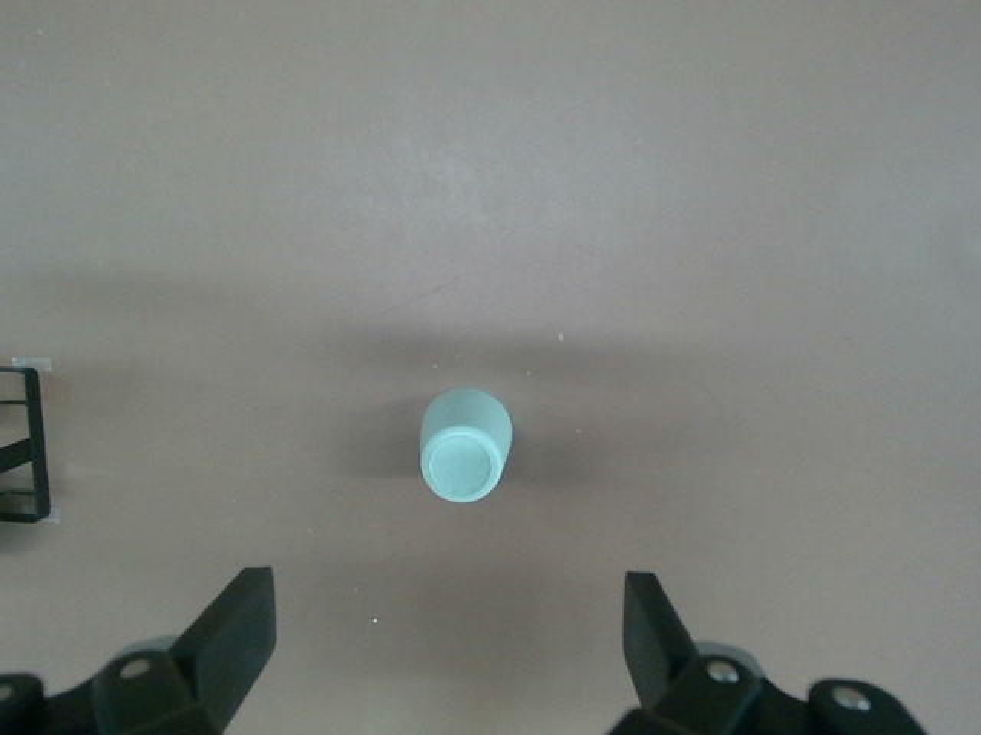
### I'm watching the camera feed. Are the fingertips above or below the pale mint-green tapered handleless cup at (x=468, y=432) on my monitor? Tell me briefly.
In the 2D image, the fingertips are below the pale mint-green tapered handleless cup at (x=468, y=432).

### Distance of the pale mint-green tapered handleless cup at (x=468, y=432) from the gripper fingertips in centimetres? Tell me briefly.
About 24.4 cm straight-line.

